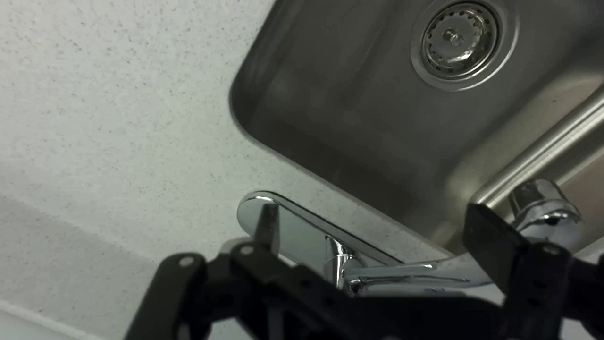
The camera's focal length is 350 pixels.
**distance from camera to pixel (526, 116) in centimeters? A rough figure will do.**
43cm.

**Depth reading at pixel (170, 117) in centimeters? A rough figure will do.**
31cm.

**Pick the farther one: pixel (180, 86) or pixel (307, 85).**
Pixel (307, 85).

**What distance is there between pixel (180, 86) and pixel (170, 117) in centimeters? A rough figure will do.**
3cm.

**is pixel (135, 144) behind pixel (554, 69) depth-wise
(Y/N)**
N.

